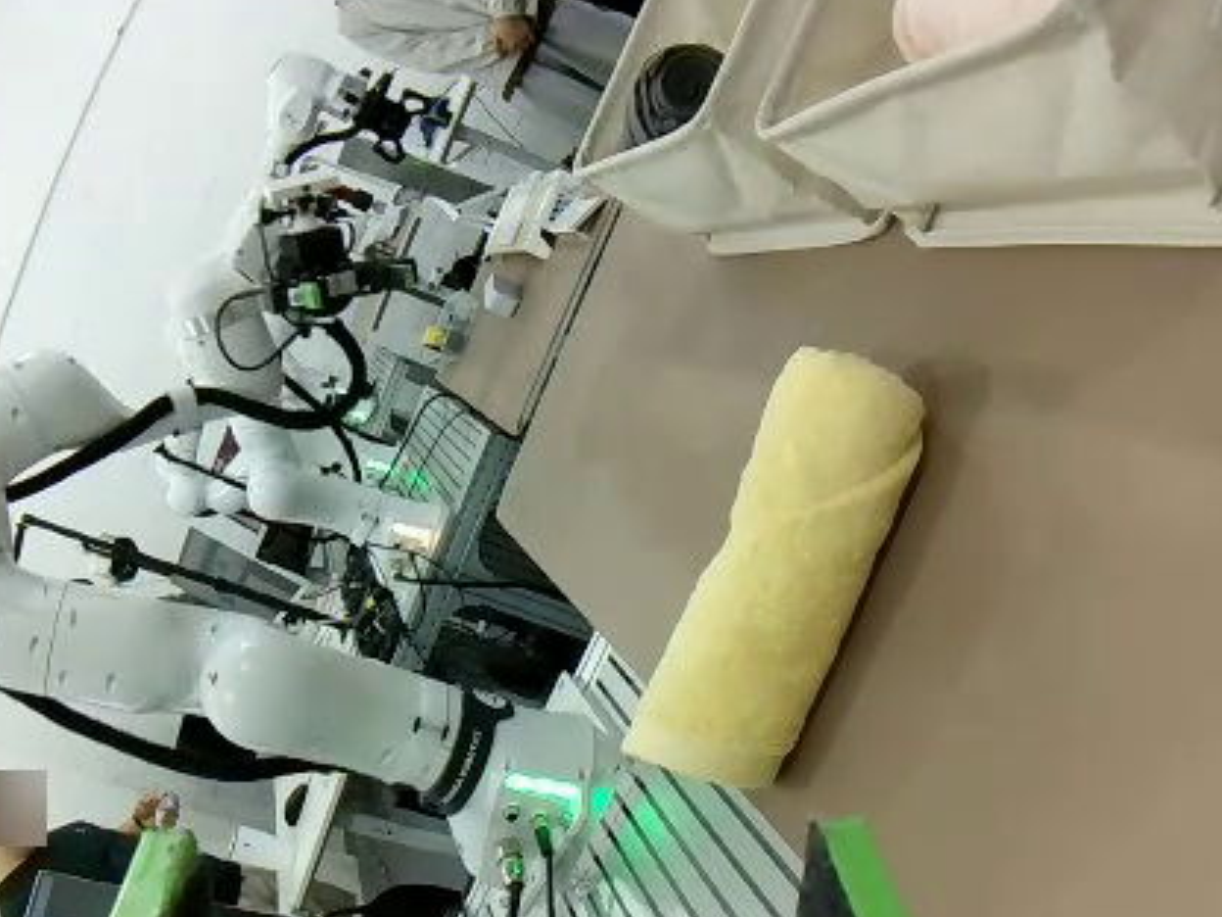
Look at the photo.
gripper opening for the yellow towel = 7 cm
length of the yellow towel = 21 cm
